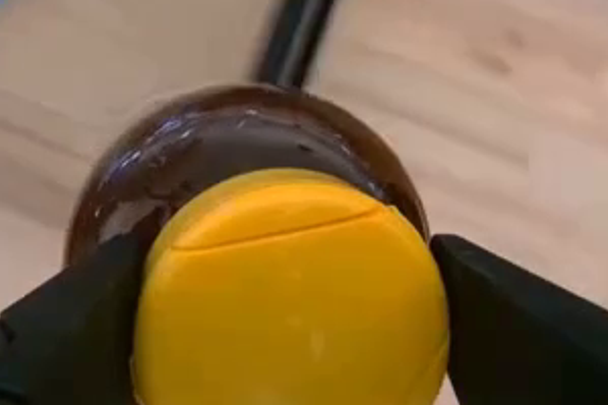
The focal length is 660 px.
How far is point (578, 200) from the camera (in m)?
0.394
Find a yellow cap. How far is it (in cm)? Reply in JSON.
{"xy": [291, 357], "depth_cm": 9.2}
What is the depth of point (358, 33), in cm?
41.4
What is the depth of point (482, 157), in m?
0.401
